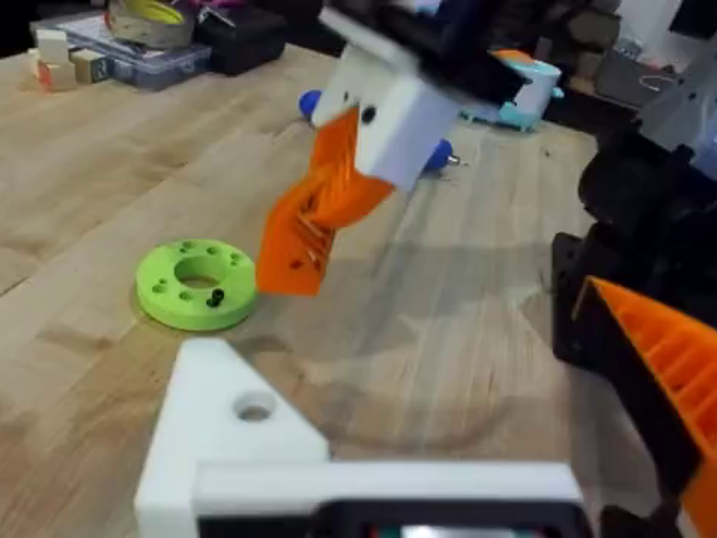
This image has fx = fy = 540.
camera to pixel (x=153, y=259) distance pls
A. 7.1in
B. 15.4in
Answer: B
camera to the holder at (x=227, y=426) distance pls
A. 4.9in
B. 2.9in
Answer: A
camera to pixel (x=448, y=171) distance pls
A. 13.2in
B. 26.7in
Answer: B
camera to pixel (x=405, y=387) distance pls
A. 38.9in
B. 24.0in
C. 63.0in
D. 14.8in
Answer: D
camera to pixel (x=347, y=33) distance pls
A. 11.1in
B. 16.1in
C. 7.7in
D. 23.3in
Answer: A
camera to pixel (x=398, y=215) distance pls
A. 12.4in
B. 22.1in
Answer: B
